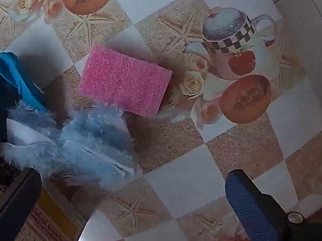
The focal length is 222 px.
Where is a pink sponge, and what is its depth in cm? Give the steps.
Position in the image: (126, 79)
Opposite edges: (84, 67), (163, 95)
Span in the image = sqrt((163 - 84)^2 + (95 - 67)^2) = 84 px
Physical span ≈ 6.9 cm
Distance = focal length * physical span / span in the image = 222 * 6.9 / 84 = 18.2 cm
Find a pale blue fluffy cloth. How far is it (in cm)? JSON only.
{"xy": [87, 140], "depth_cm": 17.4}
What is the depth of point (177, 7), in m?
0.179
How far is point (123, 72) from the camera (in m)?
0.177
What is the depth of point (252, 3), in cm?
16.6
